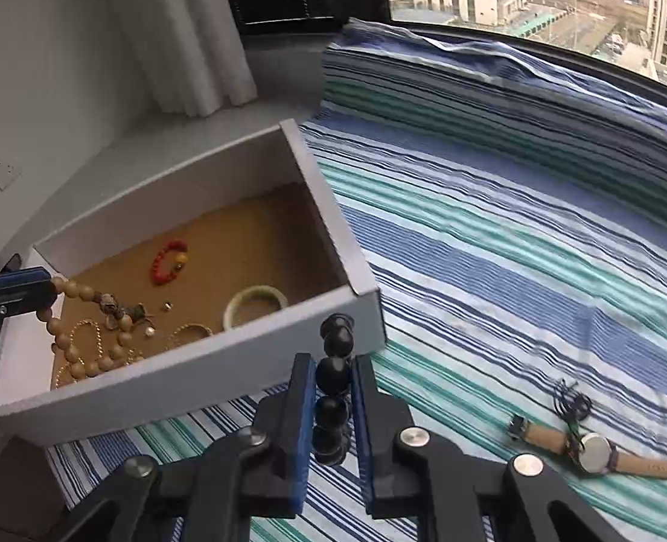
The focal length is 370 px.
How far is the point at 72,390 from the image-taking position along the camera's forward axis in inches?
10.87

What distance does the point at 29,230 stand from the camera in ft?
2.290

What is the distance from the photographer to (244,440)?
0.239 feet

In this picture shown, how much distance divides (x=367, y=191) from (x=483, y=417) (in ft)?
1.083

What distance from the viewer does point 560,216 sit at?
407 millimetres

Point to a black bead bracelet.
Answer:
[334, 379]

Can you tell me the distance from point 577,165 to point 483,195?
0.525 feet

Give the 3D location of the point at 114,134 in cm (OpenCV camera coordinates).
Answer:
(-62.2, -38.4, 87.0)

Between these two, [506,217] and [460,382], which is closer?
[460,382]

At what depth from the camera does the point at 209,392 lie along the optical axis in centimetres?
32.8

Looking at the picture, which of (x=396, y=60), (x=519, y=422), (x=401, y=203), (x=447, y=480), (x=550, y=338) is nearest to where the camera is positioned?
(x=447, y=480)

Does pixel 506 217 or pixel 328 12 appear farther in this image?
pixel 328 12

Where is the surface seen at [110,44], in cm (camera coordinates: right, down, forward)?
(-60.1, -60.4, 72.3)

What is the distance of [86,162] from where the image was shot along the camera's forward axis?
0.834m

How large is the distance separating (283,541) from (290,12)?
38.40 inches

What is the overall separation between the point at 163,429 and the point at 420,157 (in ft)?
1.628

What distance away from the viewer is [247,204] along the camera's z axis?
53.2cm

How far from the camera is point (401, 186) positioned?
0.496 metres
